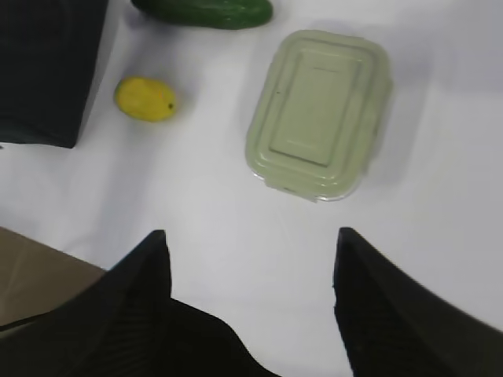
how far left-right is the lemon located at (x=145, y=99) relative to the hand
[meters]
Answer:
For the lemon located at (x=145, y=99): 0.101m left.
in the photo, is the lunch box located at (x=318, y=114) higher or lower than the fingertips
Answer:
The lunch box located at (x=318, y=114) is higher in the photo.
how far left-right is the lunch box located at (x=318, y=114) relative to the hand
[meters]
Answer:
For the lunch box located at (x=318, y=114): 0.064m right.
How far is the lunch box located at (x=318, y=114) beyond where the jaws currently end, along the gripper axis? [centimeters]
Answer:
Roughly 22.6cm ahead of the tips.
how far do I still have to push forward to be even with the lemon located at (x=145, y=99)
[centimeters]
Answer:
About 29.6cm, forward only.
